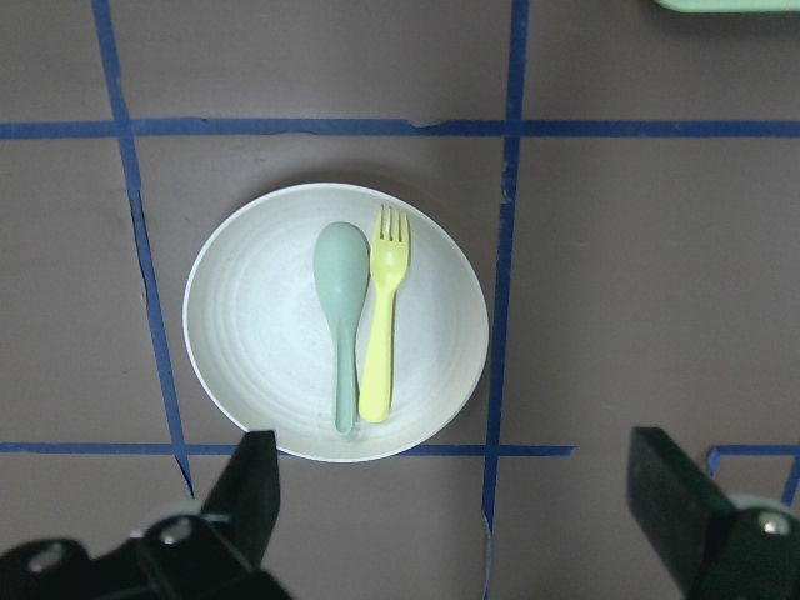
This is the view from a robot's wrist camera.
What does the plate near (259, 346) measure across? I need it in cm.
The plate near (259, 346) is approximately 19.8cm in width.
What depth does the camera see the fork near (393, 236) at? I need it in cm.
The fork near (393, 236) appears at a camera distance of 37.1cm.
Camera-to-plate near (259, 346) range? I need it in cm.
From where the picture was taken, the plate near (259, 346) is about 41.1cm away.
